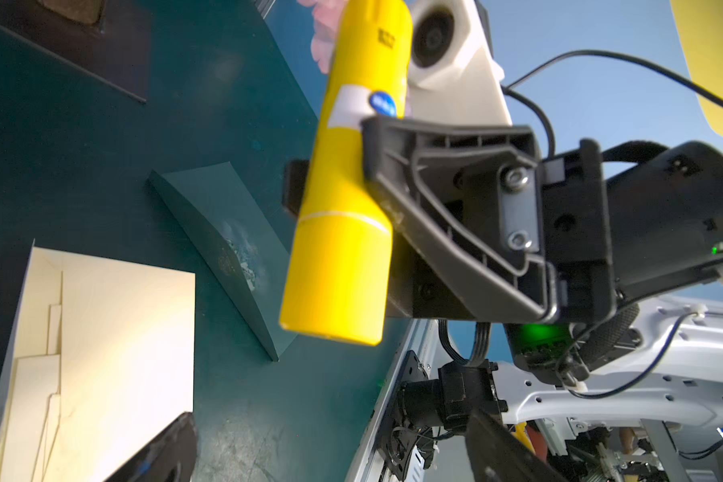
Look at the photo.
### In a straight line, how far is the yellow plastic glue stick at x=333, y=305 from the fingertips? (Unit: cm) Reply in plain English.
The distance from the fingertips to the yellow plastic glue stick at x=333, y=305 is 4.9 centimetres.

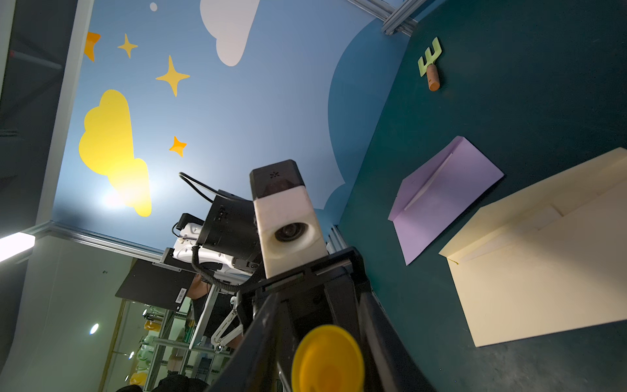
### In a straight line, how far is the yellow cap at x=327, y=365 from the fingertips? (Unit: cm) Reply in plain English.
The distance from the fingertips to the yellow cap at x=327, y=365 is 2.0 centimetres.

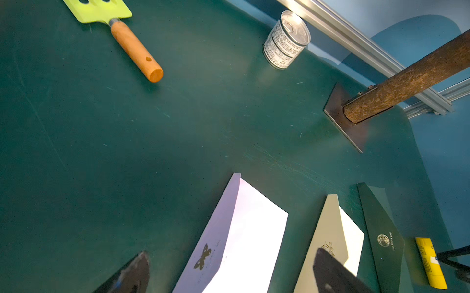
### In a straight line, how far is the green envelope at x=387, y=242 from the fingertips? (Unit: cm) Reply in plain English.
The distance from the fingertips to the green envelope at x=387, y=242 is 36.2 centimetres.

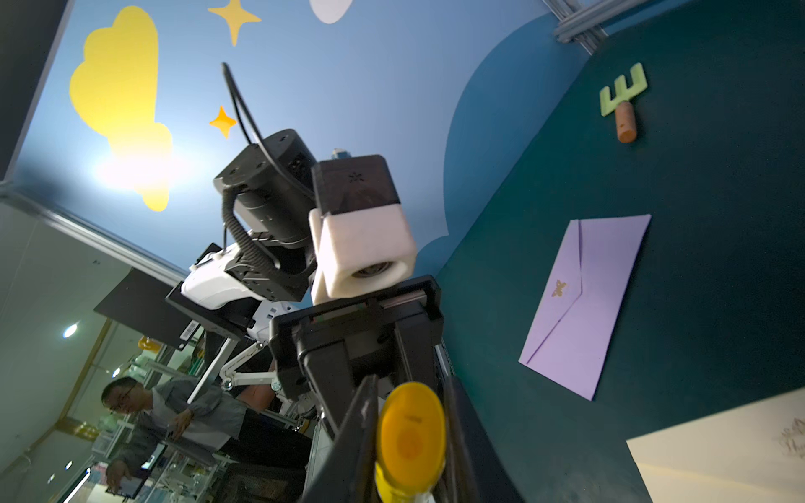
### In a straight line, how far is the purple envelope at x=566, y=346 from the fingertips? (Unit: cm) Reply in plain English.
The distance from the fingertips to the purple envelope at x=566, y=346 is 33.8 centimetres.

